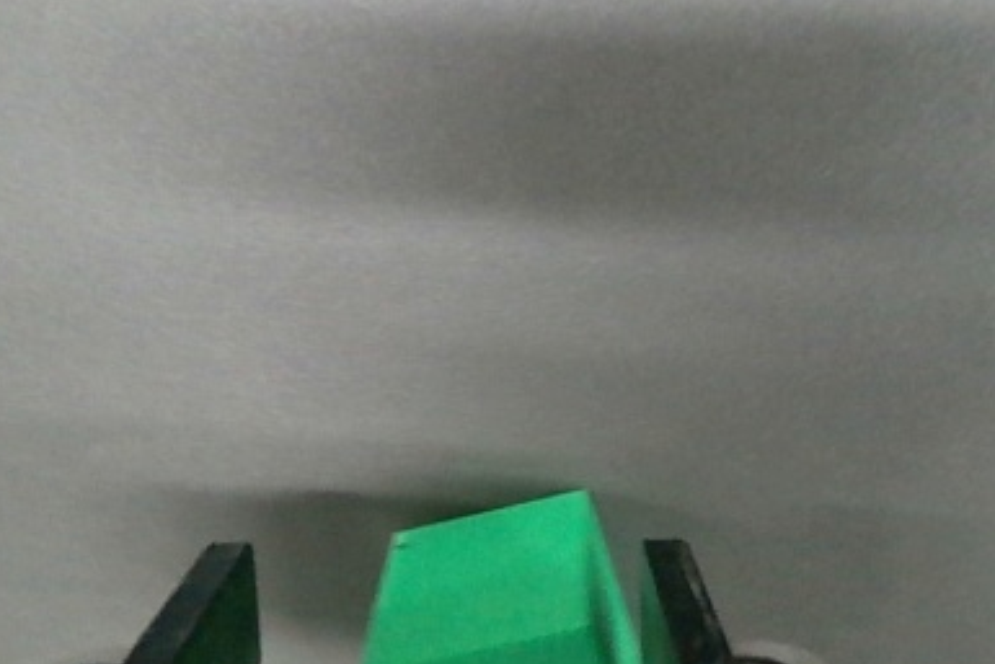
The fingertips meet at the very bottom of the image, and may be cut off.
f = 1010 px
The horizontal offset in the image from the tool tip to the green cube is 0.9 cm right.
